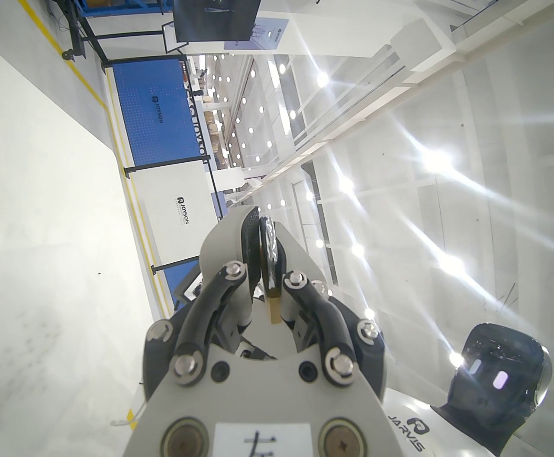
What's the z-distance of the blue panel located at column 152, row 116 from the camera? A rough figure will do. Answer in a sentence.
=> The distance between the lens and the blue panel located at column 152, row 116 is 2.8 meters.
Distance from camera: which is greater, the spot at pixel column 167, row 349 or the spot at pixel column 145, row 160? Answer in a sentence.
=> Of the spot at pixel column 167, row 349 and the spot at pixel column 145, row 160, the one sitting further away is the spot at pixel column 145, row 160.
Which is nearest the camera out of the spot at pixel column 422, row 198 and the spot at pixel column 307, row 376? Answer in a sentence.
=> Of the spot at pixel column 422, row 198 and the spot at pixel column 307, row 376, nearest the camera position is the spot at pixel column 307, row 376.
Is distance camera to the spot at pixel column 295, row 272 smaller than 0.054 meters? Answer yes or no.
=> No.
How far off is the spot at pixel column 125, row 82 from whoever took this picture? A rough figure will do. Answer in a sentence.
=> From where the picture was taken, the spot at pixel column 125, row 82 is about 2.6 meters away.
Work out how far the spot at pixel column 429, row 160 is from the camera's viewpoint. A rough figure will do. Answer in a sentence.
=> The camera is separated from the spot at pixel column 429, row 160 by 3.8 meters.
